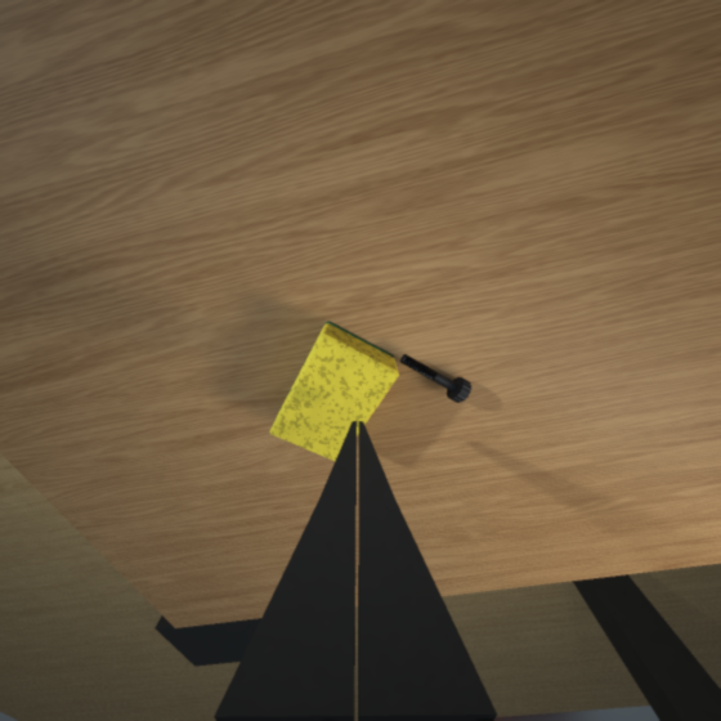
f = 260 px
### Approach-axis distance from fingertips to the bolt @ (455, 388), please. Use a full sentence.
For the fingertips to be even with the bolt @ (455, 388), the arm must advance 0.035 m.

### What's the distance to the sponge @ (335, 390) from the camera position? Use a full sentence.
Looking through the camera, the sponge @ (335, 390) is about 0.177 m away.

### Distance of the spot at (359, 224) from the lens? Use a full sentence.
From where the picture was taken, the spot at (359, 224) is about 0.167 m away.

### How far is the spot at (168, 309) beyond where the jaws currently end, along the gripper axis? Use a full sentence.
The approach depth from the fingertips to the spot at (168, 309) is about 0.051 m.

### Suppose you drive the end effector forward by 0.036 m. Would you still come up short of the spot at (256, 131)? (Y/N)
Y

